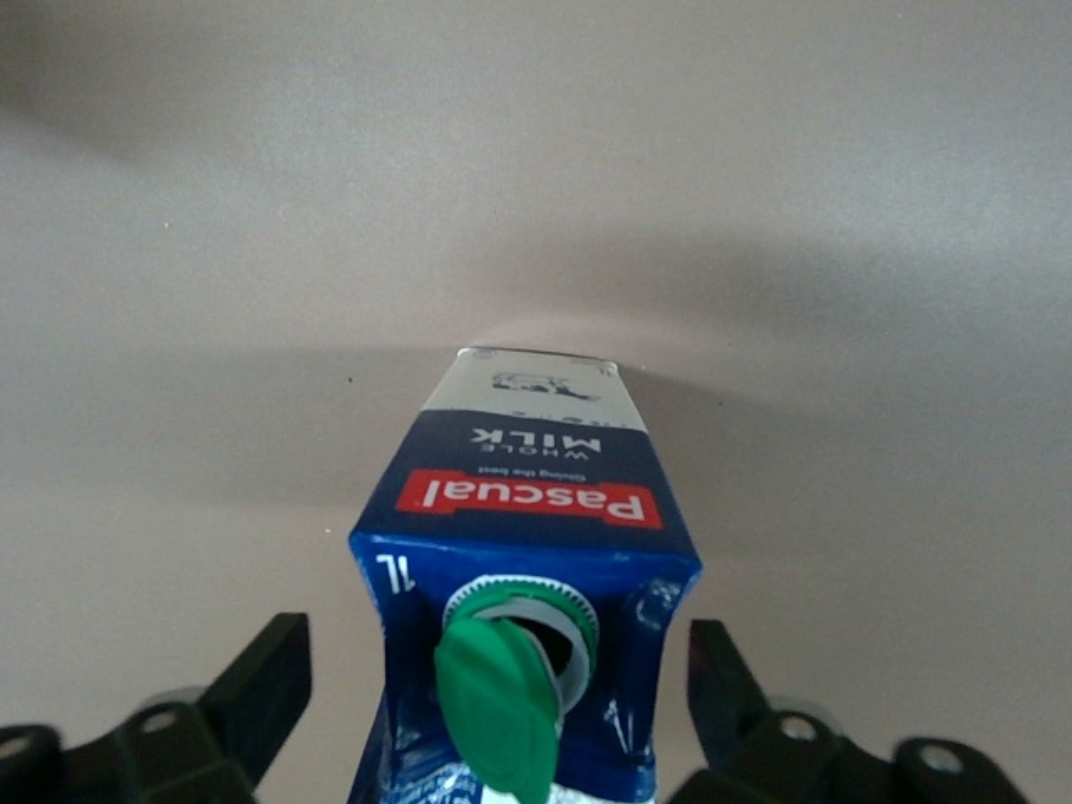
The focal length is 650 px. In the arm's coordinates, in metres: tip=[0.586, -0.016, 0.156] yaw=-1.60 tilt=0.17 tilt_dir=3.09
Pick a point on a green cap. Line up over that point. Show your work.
Green cap: pixel (493, 679)
Where the gripper would land: (500, 654)
Offset right in the image ≈ 0.002 m
Offset up in the image ≈ 0.027 m (measured parallel to the ground, though from here the point appears below the landing spot)
Image right, in the arm's axes = (cos(yaw), sin(yaw)) = (cos(-1.60), sin(-1.60)) = (-0.029, -1.000)
Image up, in the arm's axes = (-sin(yaw), cos(yaw)) = (1.000, -0.029)
Move = offset right * image right + offset up * image up = 0.002 * (-0.029, -1.000) + 0.027 * (1.000, -0.029) = (0.027, -0.003) m
Goal = tip + move = (0.586, -0.016) + (0.027, -0.003) = (0.613, -0.019) m
Distance to move = sqrt(0.027^2 + (-0.003)^2) = 0.027 m
Lined up before moving (within 0.02 m)? 0.027 >= 0.02, so no
